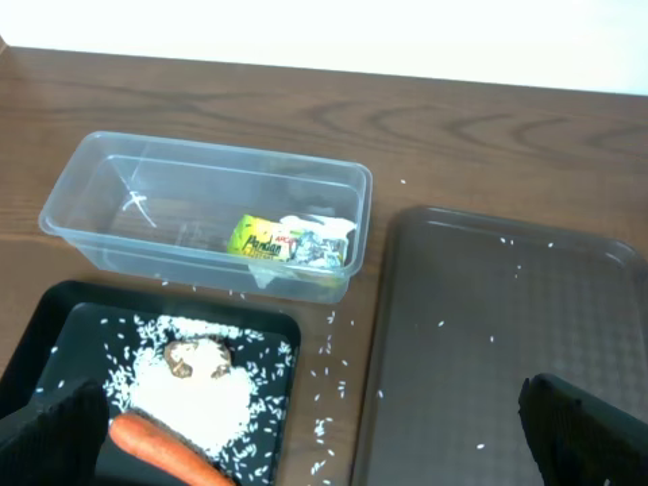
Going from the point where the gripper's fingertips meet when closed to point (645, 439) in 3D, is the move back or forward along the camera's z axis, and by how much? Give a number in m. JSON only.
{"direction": "back", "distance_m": 0.029}

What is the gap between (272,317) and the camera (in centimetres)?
45.7

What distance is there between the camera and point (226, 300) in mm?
487

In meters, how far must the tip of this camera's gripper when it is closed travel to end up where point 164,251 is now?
0.349

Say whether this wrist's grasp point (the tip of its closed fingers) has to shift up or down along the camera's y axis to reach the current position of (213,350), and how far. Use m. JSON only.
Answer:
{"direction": "down", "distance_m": 0.073}

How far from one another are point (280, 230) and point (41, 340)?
270 mm

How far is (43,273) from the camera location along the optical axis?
49.7 centimetres

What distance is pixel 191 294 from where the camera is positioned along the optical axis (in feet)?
1.603

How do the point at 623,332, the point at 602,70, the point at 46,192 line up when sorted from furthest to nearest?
the point at 602,70
the point at 46,192
the point at 623,332

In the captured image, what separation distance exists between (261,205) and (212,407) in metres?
0.235

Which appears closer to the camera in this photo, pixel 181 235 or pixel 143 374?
pixel 143 374

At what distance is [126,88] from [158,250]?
0.368 metres

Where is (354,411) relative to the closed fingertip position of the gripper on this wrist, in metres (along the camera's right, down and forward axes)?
(0.032, 0.131, 0.336)

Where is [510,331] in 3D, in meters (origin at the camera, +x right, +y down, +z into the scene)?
(0.200, 0.095, 0.472)

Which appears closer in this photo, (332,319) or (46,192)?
(332,319)

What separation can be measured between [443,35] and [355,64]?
0.433 ft

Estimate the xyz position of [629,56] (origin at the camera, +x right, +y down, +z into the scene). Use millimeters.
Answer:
(427, -261, 614)

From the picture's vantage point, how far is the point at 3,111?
624 mm

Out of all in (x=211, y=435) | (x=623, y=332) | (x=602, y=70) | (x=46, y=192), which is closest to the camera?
(x=211, y=435)

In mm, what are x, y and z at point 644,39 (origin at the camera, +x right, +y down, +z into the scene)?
(431, -274, 592)

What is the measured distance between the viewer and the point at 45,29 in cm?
66.6

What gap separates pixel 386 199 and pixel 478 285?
0.154m

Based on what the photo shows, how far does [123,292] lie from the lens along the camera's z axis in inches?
18.09

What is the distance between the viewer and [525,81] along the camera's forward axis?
2.181ft

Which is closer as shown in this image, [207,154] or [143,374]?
[143,374]

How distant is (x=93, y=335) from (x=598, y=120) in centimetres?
71.9

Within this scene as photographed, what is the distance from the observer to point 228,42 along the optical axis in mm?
658
